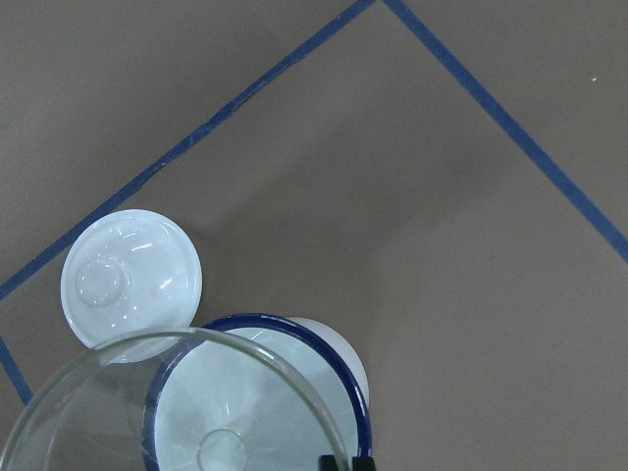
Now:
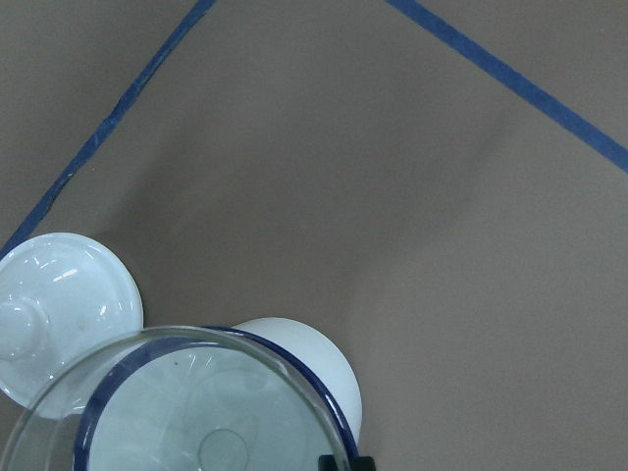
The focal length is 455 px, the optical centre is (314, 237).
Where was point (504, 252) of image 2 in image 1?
[513, 306]
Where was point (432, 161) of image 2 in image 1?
[468, 218]
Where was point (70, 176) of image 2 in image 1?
[163, 165]
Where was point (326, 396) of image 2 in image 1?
[355, 386]
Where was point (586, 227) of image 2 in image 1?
[584, 299]
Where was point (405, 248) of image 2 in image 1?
[431, 285]
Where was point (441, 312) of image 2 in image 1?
[450, 344]
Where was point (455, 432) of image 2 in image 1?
[442, 446]
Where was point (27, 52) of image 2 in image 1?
[148, 55]
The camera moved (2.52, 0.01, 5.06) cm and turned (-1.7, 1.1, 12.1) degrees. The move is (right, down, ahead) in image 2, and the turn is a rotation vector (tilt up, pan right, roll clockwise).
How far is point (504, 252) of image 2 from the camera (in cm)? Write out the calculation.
In image 1: (513, 306)
Lens distortion: small
Corrected for the turn = (513, 306) rotated by (1.7, -1.1, -12.1) degrees = (511, 250)
Disparity in x = 511 - 504 = 7 px, too small to triangulate
Depth ≈ 24.6 cm
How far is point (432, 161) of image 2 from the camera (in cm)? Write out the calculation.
In image 1: (468, 218)
Lens distortion: small
Corrected for the turn = (468, 218) rotated by (1.7, -1.1, -12.1) degrees = (450, 174)
Disparity in x = 450 - 432 = 18 px
Pixels from centre = 450 - 314 = 136 px
Depth = (focal length × move right - pixels from centre × move ahead) / disparity = (455 × 2.52 - 136 × 5.06) / 18 = (1146.6 - 688.16) / 18 = 458.44 / 18 = 25.5 cm
